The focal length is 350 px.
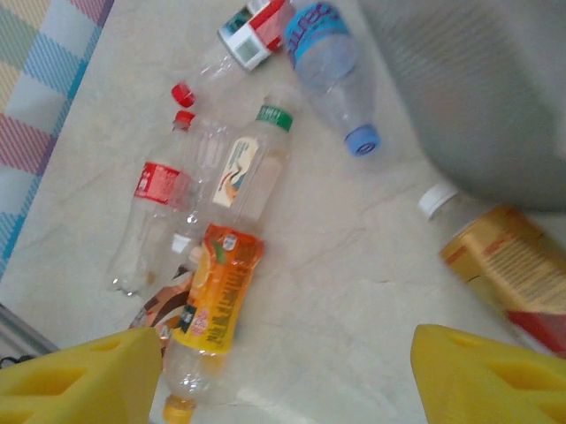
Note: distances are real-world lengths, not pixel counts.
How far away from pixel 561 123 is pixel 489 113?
0.028 meters

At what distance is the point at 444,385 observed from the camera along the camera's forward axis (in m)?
0.076

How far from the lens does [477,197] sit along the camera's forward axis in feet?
0.942

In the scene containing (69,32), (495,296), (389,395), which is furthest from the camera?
(69,32)

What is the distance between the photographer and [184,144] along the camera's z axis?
437 mm

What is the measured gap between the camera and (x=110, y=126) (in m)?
0.594

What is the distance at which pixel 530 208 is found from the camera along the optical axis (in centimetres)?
26.3

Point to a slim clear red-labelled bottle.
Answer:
[155, 208]

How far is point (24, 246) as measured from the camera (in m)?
0.624

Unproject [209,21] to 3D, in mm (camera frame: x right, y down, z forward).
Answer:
(-109, -301, 541)

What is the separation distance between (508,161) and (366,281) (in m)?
0.170

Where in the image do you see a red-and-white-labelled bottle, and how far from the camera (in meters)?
(256,31), 0.413 meters

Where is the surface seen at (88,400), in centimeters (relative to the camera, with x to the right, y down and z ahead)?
(-3.4, 3.3, 6.1)

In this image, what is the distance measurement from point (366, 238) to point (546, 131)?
7.93 inches

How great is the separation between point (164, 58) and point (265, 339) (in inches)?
18.64

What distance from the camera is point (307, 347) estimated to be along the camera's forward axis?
13.39 inches

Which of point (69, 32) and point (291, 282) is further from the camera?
point (69, 32)

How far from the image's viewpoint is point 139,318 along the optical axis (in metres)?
0.376

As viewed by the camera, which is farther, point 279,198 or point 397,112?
point 279,198
